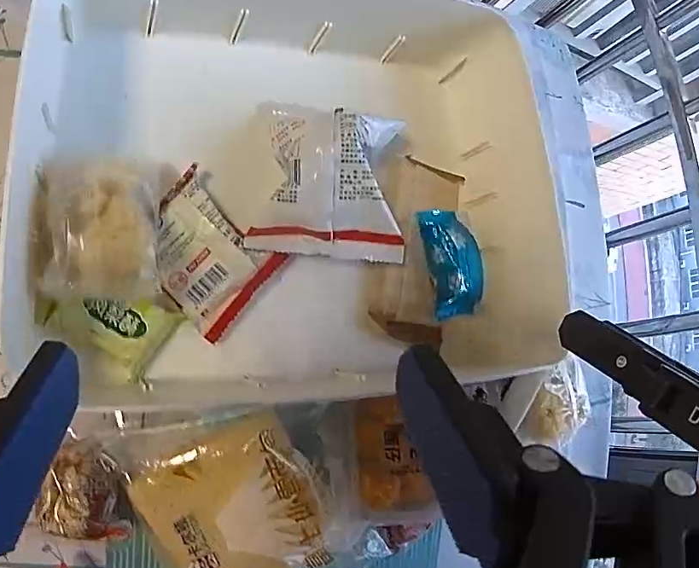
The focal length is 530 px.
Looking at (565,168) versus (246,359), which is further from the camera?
(565,168)

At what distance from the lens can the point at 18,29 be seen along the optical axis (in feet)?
0.882

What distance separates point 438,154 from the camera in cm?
39.9

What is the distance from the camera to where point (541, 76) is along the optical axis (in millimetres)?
481

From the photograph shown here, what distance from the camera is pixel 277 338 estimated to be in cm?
32.0

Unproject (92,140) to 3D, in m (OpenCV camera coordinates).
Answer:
(-0.154, -0.086, 0.283)

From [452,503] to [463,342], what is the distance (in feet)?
0.965

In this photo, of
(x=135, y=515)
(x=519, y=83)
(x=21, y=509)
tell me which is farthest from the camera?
(x=519, y=83)

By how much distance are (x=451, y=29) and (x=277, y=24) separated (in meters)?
0.129

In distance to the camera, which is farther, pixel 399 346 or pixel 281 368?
pixel 399 346

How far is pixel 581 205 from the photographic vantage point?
0.476 m

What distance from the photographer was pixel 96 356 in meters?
0.261

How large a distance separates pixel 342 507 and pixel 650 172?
2149 mm

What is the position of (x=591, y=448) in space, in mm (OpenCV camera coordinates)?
(235, 158, 446)

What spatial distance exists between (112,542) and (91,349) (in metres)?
0.121

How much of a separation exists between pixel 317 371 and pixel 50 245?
17.8 centimetres

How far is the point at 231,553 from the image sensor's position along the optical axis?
266mm

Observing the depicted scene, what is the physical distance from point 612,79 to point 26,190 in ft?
6.365

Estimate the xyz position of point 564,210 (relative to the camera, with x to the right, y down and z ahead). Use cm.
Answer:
(20.4, -6.2, 46.2)

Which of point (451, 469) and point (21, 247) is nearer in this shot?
point (451, 469)

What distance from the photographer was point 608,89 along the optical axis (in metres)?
1.612

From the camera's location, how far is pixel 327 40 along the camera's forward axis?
35.2 cm

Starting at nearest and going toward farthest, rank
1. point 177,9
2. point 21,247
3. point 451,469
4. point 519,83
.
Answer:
point 451,469 < point 21,247 < point 177,9 < point 519,83
